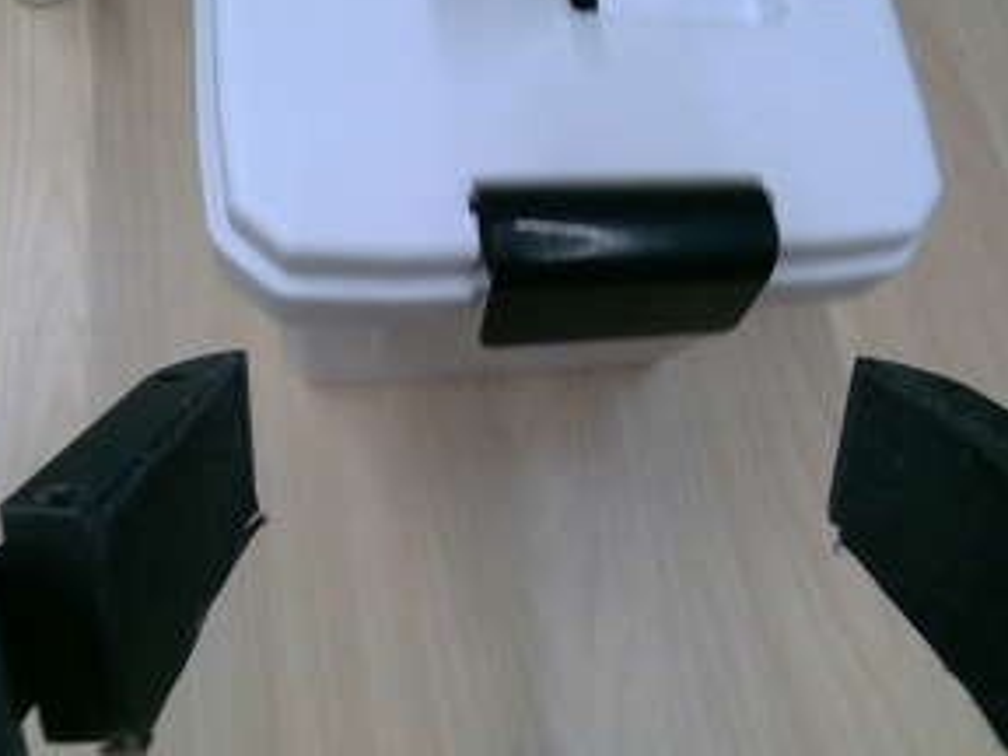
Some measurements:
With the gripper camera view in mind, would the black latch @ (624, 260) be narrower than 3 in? Yes.
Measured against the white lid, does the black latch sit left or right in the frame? Right.
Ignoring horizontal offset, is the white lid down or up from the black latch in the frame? Up.
